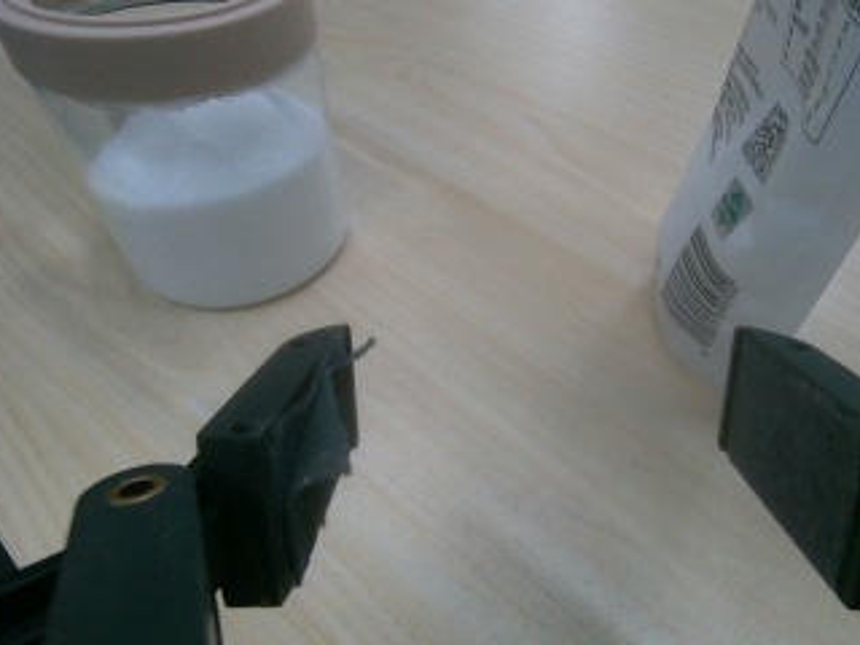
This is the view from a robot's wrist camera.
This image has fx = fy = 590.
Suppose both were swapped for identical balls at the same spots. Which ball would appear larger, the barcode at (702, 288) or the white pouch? the white pouch
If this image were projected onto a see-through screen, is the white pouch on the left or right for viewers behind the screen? left
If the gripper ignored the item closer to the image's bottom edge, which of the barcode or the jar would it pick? the jar
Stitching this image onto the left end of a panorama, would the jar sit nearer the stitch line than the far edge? no
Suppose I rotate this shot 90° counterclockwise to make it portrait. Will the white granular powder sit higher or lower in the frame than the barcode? lower
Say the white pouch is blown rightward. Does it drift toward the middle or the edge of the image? the edge
